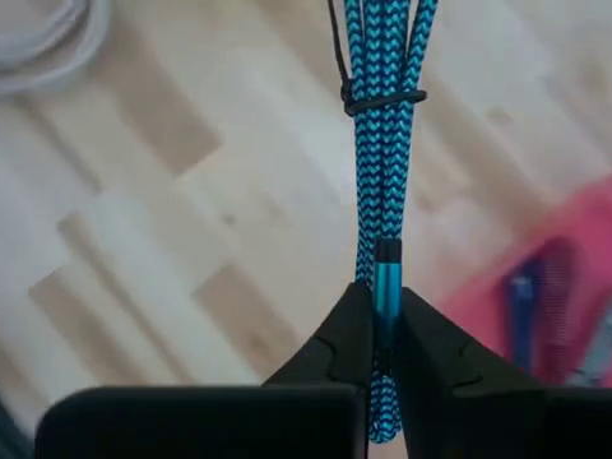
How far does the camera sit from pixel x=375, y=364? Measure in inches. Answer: The depth of pixel x=375, y=364 is 3.7 inches.
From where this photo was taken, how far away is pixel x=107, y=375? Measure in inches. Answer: The camera's distance to pixel x=107, y=375 comes out to 12.6 inches.
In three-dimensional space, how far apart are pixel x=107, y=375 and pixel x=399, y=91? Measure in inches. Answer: The estimated distance from pixel x=399, y=91 to pixel x=107, y=375 is 12.5 inches.
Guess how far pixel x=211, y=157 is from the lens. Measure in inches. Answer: Seen from the camera, pixel x=211, y=157 lies at a depth of 12.8 inches.
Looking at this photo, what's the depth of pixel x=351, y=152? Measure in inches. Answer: From where the picture was taken, pixel x=351, y=152 is about 12.6 inches away.
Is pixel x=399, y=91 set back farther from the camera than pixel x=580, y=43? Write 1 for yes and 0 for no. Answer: 0
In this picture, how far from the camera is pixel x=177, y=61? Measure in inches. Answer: Relative to the camera, pixel x=177, y=61 sits at a depth of 12.9 inches.
